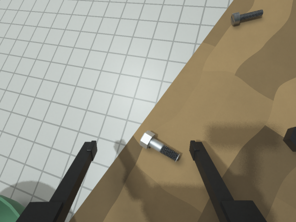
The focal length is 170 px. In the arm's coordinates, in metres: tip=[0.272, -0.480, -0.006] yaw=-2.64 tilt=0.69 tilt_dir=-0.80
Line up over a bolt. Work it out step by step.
Bolt: at (157, 145)
Going straight down, the gripper lands at: (150, 147)
Gap right in the picture ≈ 0.012 m
Gap up in the picture ≈ 0.001 m
Picture right, in the arm's axes = (cos(yaw), sin(yaw)) = (cos(-2.64), sin(-2.64)) = (-0.877, -0.481)
Picture up, in the arm's axes = (-sin(yaw), cos(yaw)) = (0.481, -0.877)
Move = gap right · picture right + gap up · picture up = 0.012 · (-0.877, -0.481) + 0.001 · (0.481, -0.877) = (-0.010, -0.007) m
Target = tip + move = (0.272, -0.480) + (-0.010, -0.007) = (0.262, -0.487) m
Distance to move = √((-0.010)² + (-0.007)²) = 0.012 m
Already lined up (within 0.02 m)? 0.012 < 0.02, so yes
